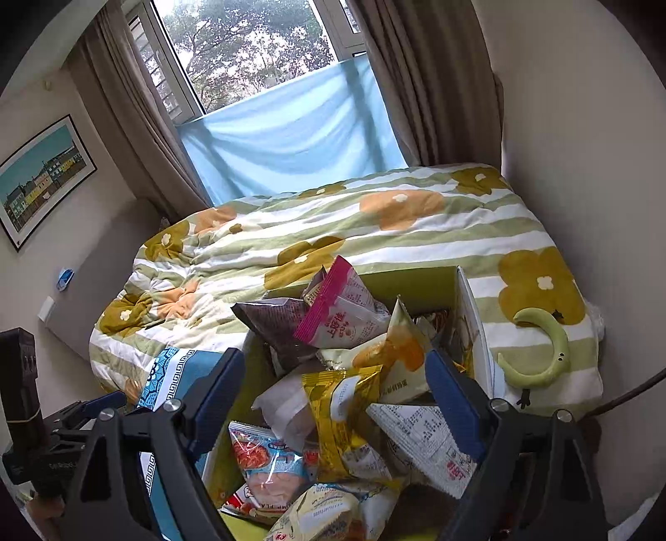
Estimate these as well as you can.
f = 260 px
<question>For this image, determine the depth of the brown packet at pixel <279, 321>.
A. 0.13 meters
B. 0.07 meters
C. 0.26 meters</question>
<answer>C.</answer>
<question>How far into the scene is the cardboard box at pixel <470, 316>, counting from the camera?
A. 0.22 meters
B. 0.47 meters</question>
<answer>A.</answer>
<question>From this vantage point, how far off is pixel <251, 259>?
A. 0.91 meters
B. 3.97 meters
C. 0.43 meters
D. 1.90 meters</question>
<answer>A.</answer>
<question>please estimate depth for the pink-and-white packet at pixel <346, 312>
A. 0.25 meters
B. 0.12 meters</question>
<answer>A.</answer>
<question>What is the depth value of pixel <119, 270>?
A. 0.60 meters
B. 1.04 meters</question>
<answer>B.</answer>
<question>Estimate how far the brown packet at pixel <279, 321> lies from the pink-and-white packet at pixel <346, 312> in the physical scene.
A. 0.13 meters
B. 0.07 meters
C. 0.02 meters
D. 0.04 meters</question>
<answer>B.</answer>
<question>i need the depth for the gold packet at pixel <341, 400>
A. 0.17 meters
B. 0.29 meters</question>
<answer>A.</answer>
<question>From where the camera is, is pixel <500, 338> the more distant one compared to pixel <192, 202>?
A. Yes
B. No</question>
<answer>B.</answer>
